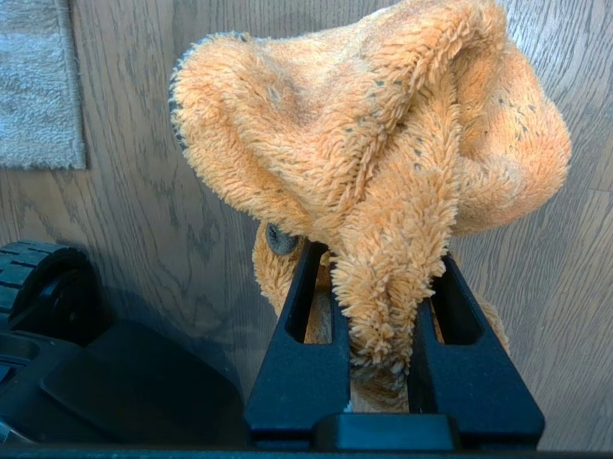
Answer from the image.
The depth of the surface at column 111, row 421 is 33.8 cm.
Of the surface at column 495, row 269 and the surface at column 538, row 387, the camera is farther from the surface at column 538, row 387.
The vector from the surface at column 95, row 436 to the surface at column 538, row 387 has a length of 49.7 cm.
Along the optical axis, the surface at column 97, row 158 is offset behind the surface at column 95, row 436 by 12.6 cm.
